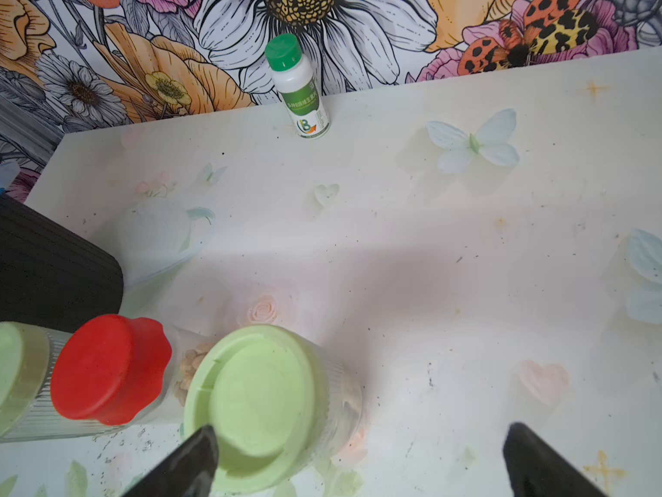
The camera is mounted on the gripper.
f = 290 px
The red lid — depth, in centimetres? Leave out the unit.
18.9
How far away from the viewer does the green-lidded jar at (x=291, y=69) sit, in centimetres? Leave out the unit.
33.3
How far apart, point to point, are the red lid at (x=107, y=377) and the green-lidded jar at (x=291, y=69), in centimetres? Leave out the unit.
32.7
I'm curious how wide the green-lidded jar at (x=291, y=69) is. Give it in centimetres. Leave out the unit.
4.5
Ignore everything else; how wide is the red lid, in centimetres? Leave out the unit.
7.1
